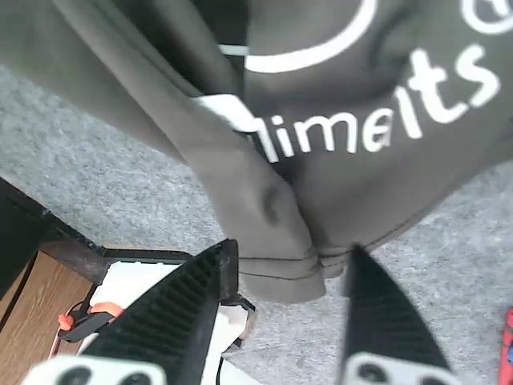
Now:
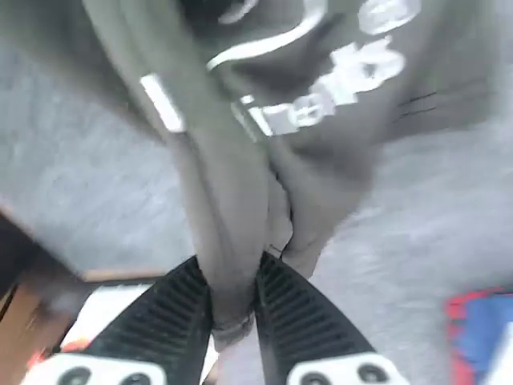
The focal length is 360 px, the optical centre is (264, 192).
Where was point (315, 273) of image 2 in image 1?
hidden
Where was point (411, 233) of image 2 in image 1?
[479, 242]
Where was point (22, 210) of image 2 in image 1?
[28, 184]
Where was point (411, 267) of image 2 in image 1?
[469, 274]
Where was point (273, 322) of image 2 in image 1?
on the gripper
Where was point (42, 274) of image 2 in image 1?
[60, 244]
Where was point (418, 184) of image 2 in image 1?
[503, 193]
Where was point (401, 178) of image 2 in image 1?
[482, 185]
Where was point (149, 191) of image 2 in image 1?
[165, 176]
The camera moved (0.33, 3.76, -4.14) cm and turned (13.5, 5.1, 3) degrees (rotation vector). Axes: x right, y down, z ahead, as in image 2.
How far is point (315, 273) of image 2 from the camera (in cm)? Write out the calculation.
Same point in image 1: hidden, so can't triangulate
Depth by eye: about 24.1 cm
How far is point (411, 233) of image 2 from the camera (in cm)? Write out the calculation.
Same point in image 1: (479, 242)
Lens distortion: small
Corrected for the turn = (479, 242) rotated by (-13.5, -5.1, -3) degrees = (453, 317)
Parallax in y = 317 - 233 = 84 px
Pixels from centre = 317 - 192 = 125 px
Depth = (focal length * move down - pixels from centre * move ahead) / parallax = (360 * 3.76 - 125 * (-4.14)) / 84 = (1353.6 - (-517.5)) / 84 = 1871.1 / 84 = 22.3 cm
